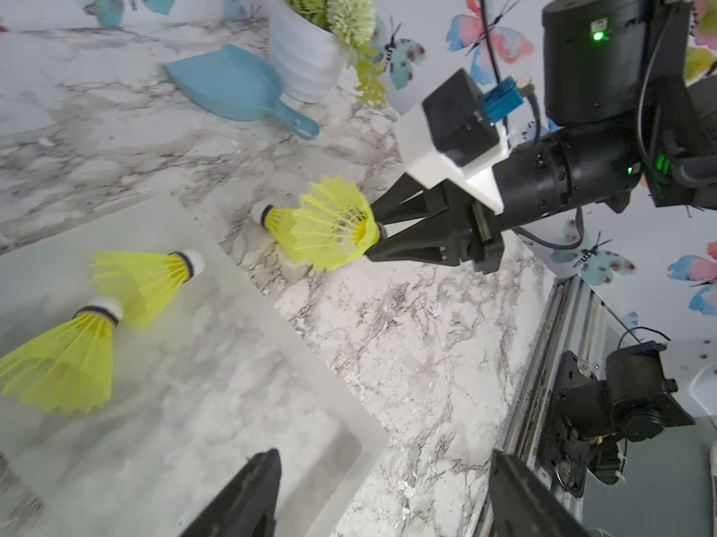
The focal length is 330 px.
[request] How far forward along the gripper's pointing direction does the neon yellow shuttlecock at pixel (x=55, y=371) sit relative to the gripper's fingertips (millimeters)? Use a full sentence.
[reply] Counting only the direction the gripper points, the neon yellow shuttlecock at pixel (x=55, y=371) is ahead of the jaw tips by 109 mm.
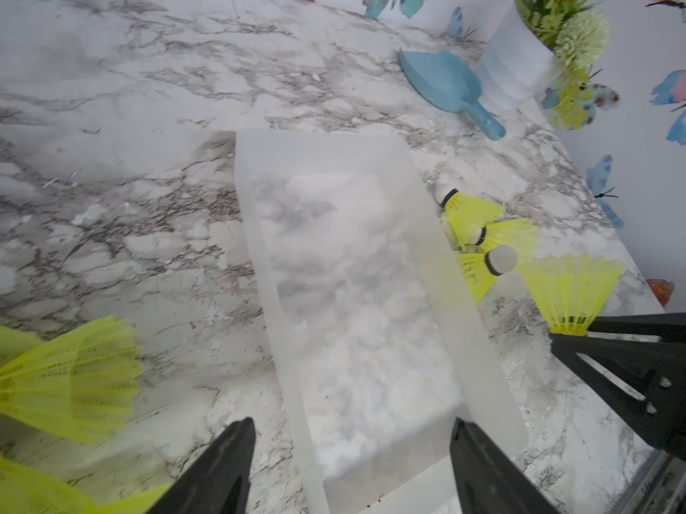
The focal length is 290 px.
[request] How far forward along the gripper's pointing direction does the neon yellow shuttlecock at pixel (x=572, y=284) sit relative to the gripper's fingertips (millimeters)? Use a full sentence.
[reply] Counting only the direction the gripper points, the neon yellow shuttlecock at pixel (x=572, y=284) is ahead of the jaw tips by 129 mm.
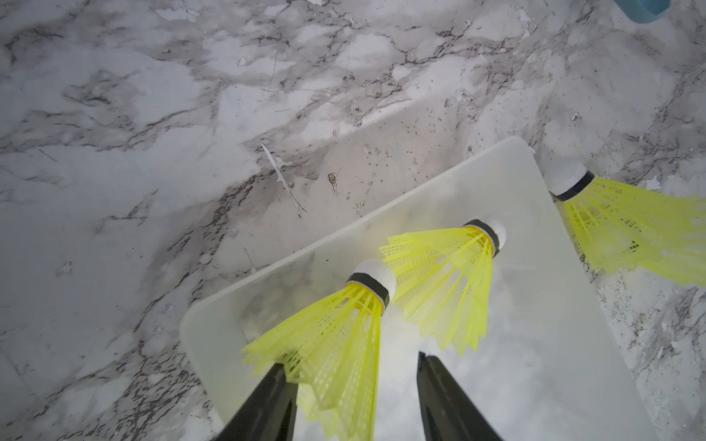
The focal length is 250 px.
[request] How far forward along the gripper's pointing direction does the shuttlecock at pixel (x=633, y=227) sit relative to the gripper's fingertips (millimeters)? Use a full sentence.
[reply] Counting only the direction the gripper points, the shuttlecock at pixel (x=633, y=227) is ahead of the jaw tips by 92 mm.
